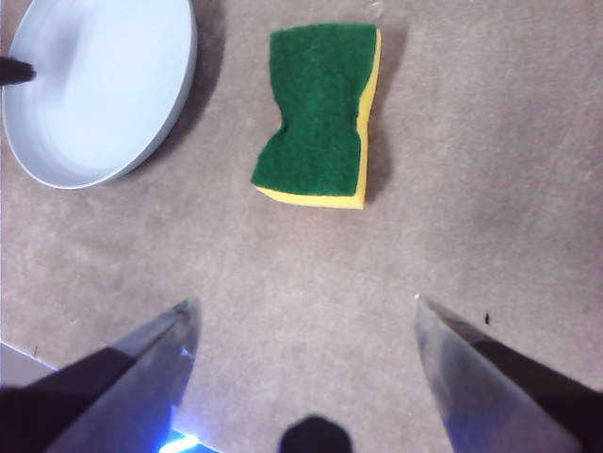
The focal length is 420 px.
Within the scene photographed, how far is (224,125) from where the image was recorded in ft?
1.005

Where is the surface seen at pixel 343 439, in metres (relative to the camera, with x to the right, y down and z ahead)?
(0.020, 0.125, 0.249)

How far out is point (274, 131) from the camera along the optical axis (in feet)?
0.951

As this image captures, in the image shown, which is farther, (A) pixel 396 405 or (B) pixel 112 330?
(B) pixel 112 330

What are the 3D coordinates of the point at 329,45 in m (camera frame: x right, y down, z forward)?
(0.011, -0.101, 0.239)

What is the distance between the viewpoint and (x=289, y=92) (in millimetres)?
254

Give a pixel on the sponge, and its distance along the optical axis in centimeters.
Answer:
[321, 114], 23.9 centimeters

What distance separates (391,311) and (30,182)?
337 millimetres

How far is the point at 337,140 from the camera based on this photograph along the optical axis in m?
0.234

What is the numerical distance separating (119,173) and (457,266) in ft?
0.791

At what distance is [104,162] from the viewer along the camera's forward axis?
0.341m

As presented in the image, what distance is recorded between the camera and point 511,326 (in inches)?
8.73

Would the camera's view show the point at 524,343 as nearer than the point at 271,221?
Yes

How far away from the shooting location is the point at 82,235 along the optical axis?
0.349 meters

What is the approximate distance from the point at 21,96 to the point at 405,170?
341mm

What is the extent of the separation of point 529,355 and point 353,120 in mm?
154

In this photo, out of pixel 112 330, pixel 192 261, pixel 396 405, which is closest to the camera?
pixel 396 405

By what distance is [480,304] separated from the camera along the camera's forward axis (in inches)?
8.99
